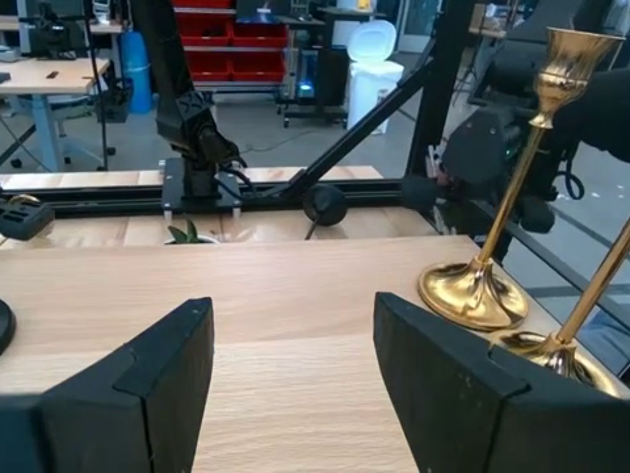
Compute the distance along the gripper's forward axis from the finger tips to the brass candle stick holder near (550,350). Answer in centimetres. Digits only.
8.3
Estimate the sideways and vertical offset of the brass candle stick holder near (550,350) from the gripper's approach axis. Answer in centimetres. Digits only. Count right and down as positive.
(13.6, 6.8)
